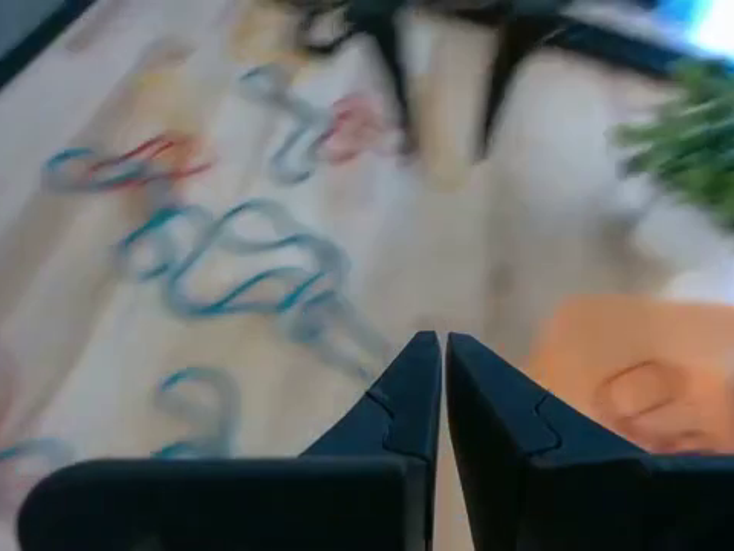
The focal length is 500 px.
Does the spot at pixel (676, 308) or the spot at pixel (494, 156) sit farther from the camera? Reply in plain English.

Comparing the spot at pixel (676, 308) with the spot at pixel (494, 156), the object at greater depth is the spot at pixel (494, 156).

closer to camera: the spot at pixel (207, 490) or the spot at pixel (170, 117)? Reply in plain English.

Between the spot at pixel (207, 490) and the spot at pixel (170, 117), the one closer to the camera is the spot at pixel (207, 490).

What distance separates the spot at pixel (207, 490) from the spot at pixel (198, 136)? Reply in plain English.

The distance separating the spot at pixel (207, 490) and the spot at pixel (198, 136) is roughly 15.1 inches.

